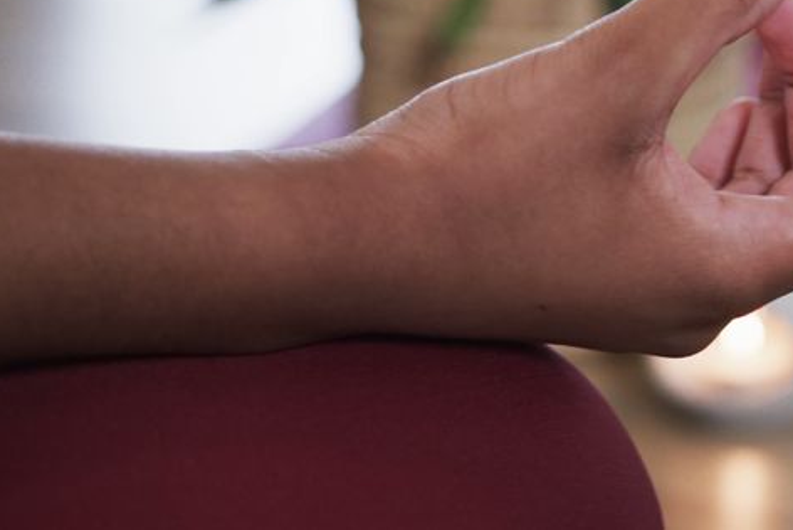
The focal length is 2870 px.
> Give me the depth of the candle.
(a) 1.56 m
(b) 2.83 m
(a)
